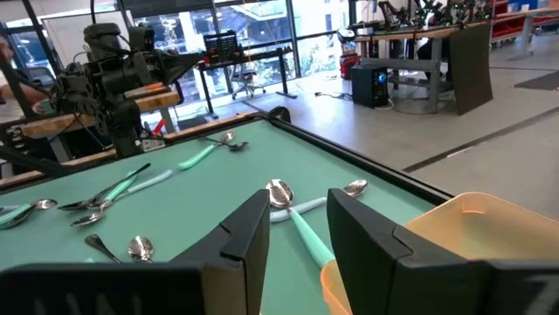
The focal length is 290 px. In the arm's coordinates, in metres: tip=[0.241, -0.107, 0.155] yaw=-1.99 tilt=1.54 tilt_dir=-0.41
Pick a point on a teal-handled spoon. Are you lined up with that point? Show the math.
Teal-handled spoon: at (293, 214)
Where the gripper would land, going straight down: below the picture
Offset right in the picture ≈ -0.013 m
Offset up in the picture ≈ 0.203 m
Picture right, in the arm's axes = (cos(yaw), sin(yaw)) = (cos(-1.99), sin(-1.99)) = (-0.407, -0.913)
Picture up, in the arm's axes = (-sin(yaw), cos(yaw)) = (0.913, -0.407)
Move = offset right · picture right + offset up · picture up = -0.013 · (-0.407, -0.913) + 0.203 · (0.913, -0.407) = (0.191, -0.071) m
New position = tip + move = (0.241, -0.107) + (0.191, -0.071) = (0.432, -0.178) m
Distance to move = √(0.191² + (-0.071)²) = 0.204 m
Lined up (within 0.02 m)? 0.204 ≥ 0.02, so no
